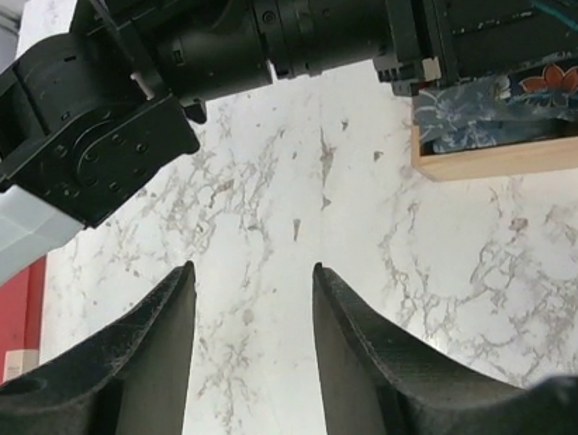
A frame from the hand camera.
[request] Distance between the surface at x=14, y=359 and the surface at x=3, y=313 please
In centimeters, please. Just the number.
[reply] 8
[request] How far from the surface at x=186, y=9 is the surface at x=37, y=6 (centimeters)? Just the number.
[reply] 79
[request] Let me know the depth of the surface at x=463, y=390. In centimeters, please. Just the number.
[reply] 7
